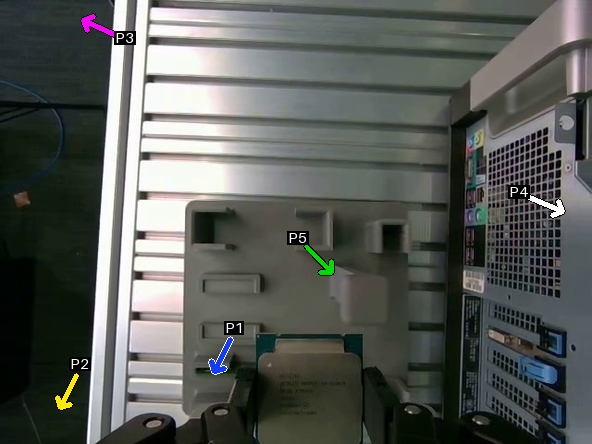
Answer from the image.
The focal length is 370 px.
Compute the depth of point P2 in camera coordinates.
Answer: 118.9 cm.
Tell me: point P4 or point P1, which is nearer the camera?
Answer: Point P4.
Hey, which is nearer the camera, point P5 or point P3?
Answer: Point P5.
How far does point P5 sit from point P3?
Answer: 140.0 cm.
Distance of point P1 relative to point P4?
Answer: 29.4 cm.
